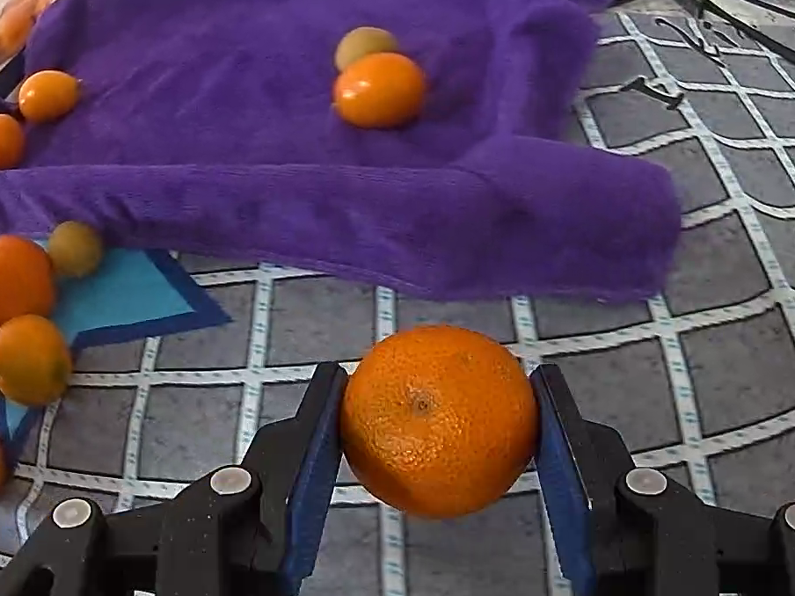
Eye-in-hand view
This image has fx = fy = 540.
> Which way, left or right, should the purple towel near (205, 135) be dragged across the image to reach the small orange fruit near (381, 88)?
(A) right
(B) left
(A) right
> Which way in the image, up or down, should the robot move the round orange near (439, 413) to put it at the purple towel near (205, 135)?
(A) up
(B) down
(A) up
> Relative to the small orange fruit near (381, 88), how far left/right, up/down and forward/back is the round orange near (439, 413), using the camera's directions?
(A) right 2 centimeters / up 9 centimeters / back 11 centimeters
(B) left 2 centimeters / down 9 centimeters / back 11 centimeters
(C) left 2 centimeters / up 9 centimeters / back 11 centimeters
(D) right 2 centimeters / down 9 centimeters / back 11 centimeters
(D) right 2 centimeters / down 9 centimeters / back 11 centimeters
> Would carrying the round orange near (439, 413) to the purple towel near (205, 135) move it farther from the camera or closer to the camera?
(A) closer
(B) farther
(B) farther
